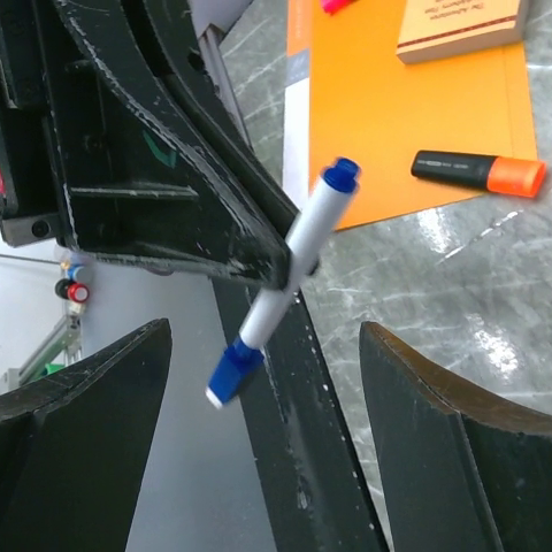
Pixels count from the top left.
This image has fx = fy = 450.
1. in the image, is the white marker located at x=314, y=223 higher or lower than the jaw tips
higher
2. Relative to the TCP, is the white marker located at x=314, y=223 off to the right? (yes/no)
yes
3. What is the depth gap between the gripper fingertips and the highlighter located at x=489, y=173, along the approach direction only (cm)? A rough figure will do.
20 cm
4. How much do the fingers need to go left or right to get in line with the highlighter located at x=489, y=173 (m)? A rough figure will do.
0.16 m to the right
